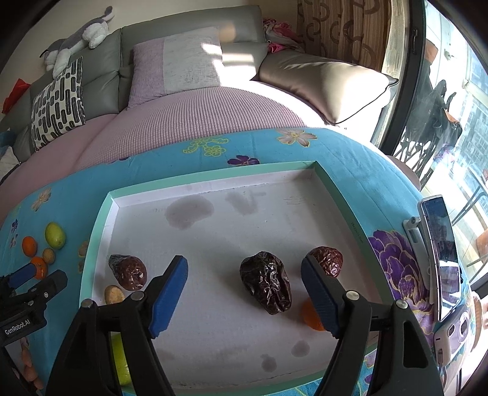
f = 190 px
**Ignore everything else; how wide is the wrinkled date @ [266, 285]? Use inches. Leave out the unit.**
1.4

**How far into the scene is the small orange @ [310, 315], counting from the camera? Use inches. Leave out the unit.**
5.0

